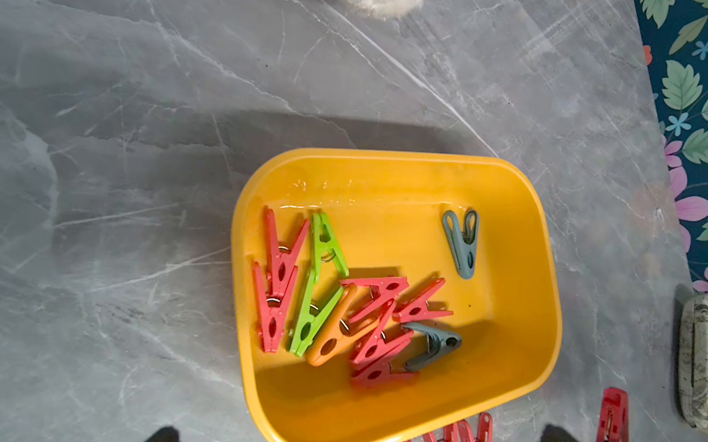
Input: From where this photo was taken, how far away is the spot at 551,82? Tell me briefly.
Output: Relative to the camera, the spot at 551,82 sits at a depth of 44.6 cm.
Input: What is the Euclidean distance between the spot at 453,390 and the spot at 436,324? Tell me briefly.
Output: The Euclidean distance from the spot at 453,390 to the spot at 436,324 measures 5.9 cm.
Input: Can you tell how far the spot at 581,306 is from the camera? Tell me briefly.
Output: The spot at 581,306 lies at roughly 39.1 cm from the camera.
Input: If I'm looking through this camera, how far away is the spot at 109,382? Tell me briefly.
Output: Looking through the camera, the spot at 109,382 is about 20.9 cm away.
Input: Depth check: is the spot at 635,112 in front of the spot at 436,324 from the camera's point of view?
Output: nope
